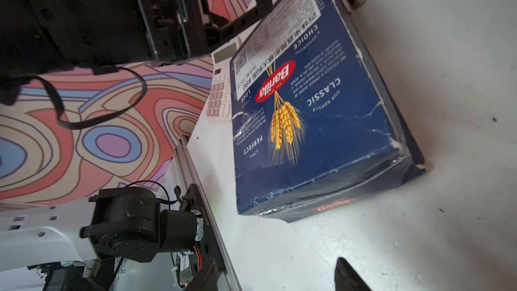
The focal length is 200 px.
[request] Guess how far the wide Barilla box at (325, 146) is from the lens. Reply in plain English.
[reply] The camera is 129 mm from the wide Barilla box at (325, 146).
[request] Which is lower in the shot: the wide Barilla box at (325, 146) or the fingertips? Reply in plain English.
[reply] In the shot, the fingertips appear lower than the wide Barilla box at (325, 146).
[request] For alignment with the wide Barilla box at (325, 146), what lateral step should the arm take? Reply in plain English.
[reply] 32 mm to the right or so.
